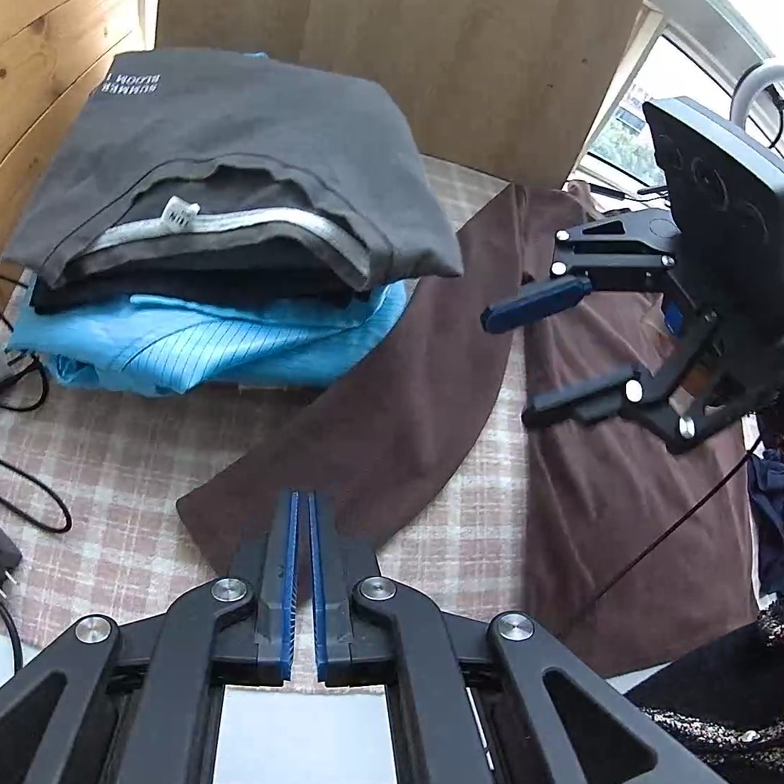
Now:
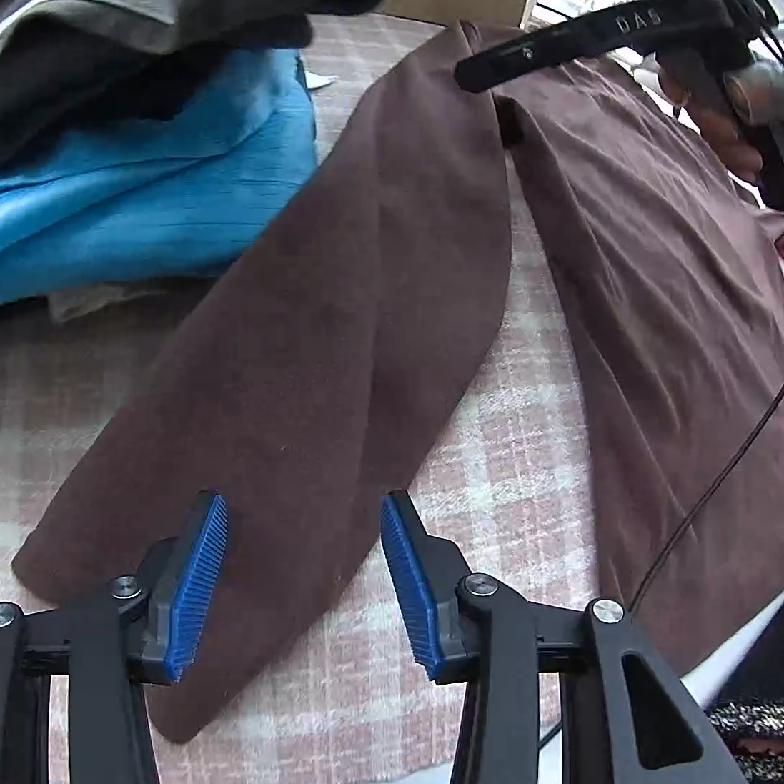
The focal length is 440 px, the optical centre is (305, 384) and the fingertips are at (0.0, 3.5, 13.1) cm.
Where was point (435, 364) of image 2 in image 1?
[437, 453]
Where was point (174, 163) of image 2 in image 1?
[336, 329]
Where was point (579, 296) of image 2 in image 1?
[540, 426]
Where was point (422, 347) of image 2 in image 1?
[436, 445]
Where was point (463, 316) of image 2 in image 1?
[463, 431]
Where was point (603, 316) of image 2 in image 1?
[550, 441]
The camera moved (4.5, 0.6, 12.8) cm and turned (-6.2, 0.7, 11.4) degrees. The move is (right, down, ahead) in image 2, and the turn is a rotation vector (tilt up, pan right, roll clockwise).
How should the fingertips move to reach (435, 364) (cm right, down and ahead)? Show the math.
Same point in image 1: (437, 453)
Lens distortion: too large to triangulate
Estimated depth ~ 16.5 cm
Right of the camera = (x - centre x) * depth / focal length = (435 - 305) * 16.5 / 440 = 4.9 cm
Down from the camera = (y - centre y) * depth / focal length = (364 - 384) * 16.5 / 440 = -0.8 cm
From the fingertips = (right, down, depth) - fingertips = (4.9, -0.8, 16.5) - (0.0, 3.5, 13.1) = (4.9, -4.3, 3.4) cm
Is that point where the fingertips would close? no
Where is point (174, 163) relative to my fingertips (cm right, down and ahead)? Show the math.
Same point in image 1: (336, 329)
Lens distortion: too large to triangulate
Estimated depth ~ 11.6 cm
Right of the camera ~ -4.0 cm
Down from the camera ~ -6.6 cm
From the fingertips = (right, down, depth) - fingertips = (-4.0, -6.6, 11.6) - (0.0, 3.5, 13.1) = (-4.0, -10.1, -1.5) cm
Is that point where the fingertips would close? no
